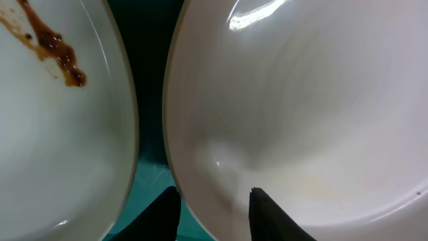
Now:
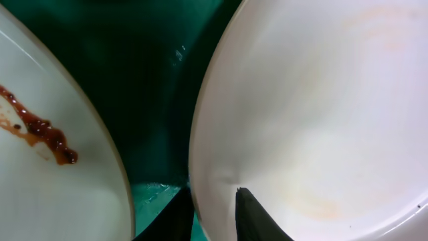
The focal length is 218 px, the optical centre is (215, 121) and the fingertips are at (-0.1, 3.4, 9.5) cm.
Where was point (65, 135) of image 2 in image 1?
[76, 54]
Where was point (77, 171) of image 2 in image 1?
[84, 96]
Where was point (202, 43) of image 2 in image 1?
out of view
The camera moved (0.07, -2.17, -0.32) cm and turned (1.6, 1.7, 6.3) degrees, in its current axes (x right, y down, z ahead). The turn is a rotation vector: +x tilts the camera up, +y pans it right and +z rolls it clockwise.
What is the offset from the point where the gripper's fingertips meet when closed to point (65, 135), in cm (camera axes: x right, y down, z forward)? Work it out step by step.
Match in image 1: (76, 54)
Lens distortion: small
Corrected for the turn = (76, 54) rotated by (-1.6, -1.7, -6.3) degrees = (61, 75)
Parallax in y = 75 - 135 = -60 px
Pixels from centre = 75 - 121 = -46 px
Depth = (focal length × move down - pixels from centre × move ahead) / parallax = (218 × (-2.17) - (-46) × (-0.32)) / (-60) = (-473.06 - 14.72) / (-60) = -487.78 / (-60) = 8.1 cm
Right of the camera = (x - centre x) × depth / focal length = (65 - 215) × 8.1 / 218 = -5.6 cm
Down from the camera = (y - centre y) × depth / focal length = (135 - 121) × 8.1 / 218 = 0.5 cm
Offset = (right, down, depth) - fingertips = (-5.6, 0.5, 8.1) - (-0.1, 3.4, 9.5) = (-5.5, -2.9, -1.4) cm
Between the fingers? no
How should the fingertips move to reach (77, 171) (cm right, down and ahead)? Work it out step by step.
Match in image 1: (84, 96)
Lens distortion: small
Corrected for the turn = (84, 96) rotated by (-1.6, -1.7, -6.3) degrees = (74, 117)
Parallax in y = 117 - 171 = -54 px
Pixels from centre = 117 - 121 = -4 px
Depth = (focal length × move down - pixels from centre × move ahead) / parallax = (218 × (-2.17) - (-4) × (-0.32)) / (-54) = (-473.06 - 1.28) / (-54) = -474.34 / (-54) = 8.8 cm
Right of the camera = (x - centre x) × depth / focal length = (77 - 215) × 8.8 / 218 = -5.6 cm
Down from the camera = (y - centre y) × depth / focal length = (171 - 121) × 8.8 / 218 = 2.0 cm
Offset = (right, down, depth) - fingertips = (-5.6, 2.0, 8.8) - (-0.1, 3.4, 9.5) = (-5.5, -1.4, -0.7) cm
Between the fingers? no
